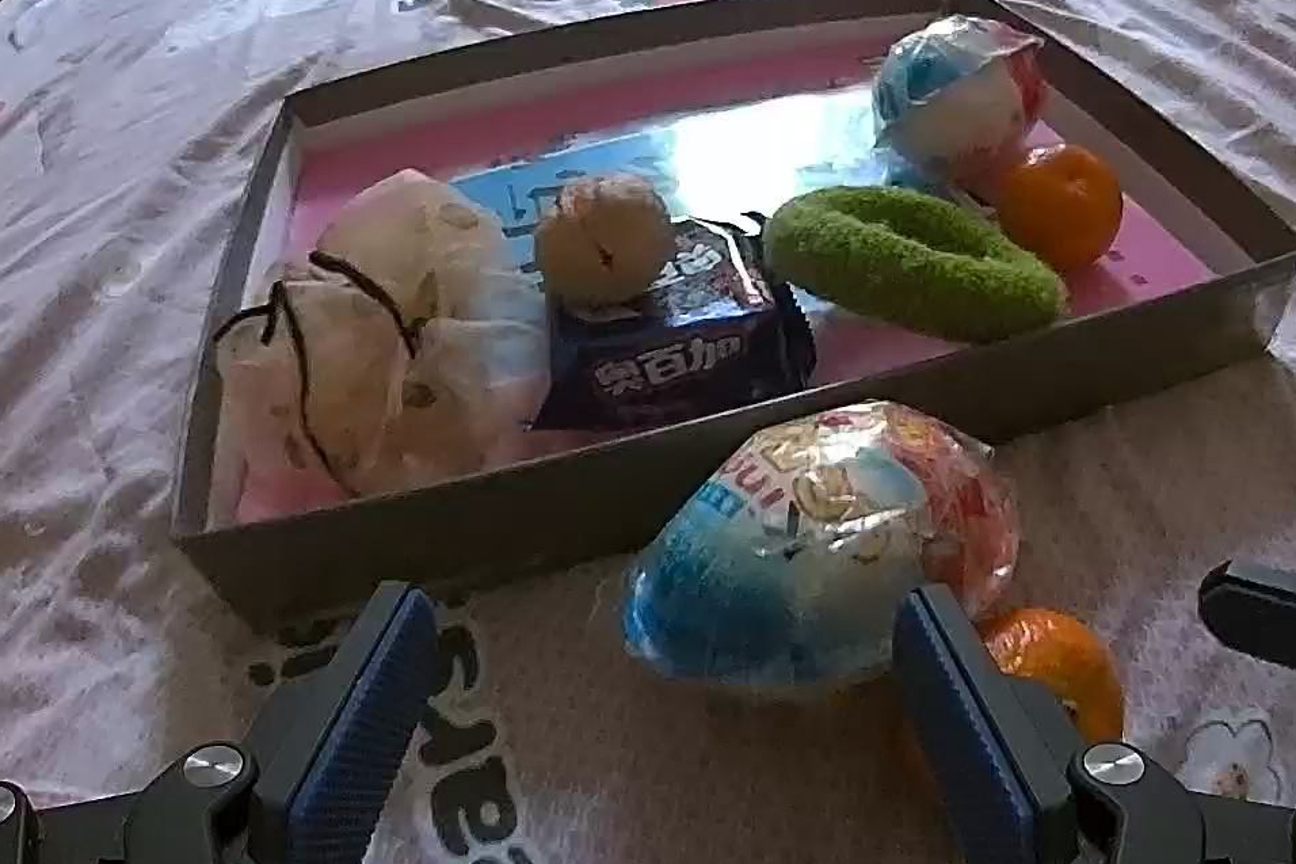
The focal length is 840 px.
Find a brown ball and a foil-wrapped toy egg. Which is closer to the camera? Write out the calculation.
Brown ball: at (599, 243), depth ≈ 18.0 cm
Foil-wrapped toy egg: at (823, 548), depth ≈ 12.5 cm
Depths: 12.5 < 18.0
Closer: foil-wrapped toy egg
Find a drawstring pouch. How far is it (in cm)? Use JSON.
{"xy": [362, 345], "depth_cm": 17.2}
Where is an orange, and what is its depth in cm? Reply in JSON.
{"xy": [1060, 663], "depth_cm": 12.3}
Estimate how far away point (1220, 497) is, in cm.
17.2
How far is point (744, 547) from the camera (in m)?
0.128
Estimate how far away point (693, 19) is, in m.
0.331
